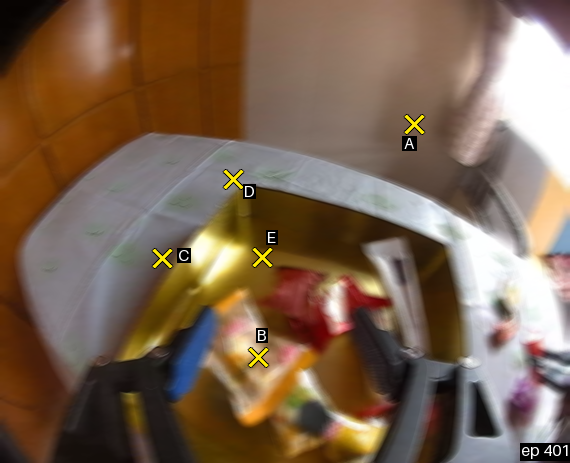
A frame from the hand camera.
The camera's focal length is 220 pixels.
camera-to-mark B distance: 15.0 cm
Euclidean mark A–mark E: 118.6 cm
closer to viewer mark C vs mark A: mark C
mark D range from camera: 35.4 cm
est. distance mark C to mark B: 17.5 cm
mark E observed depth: 25.0 cm
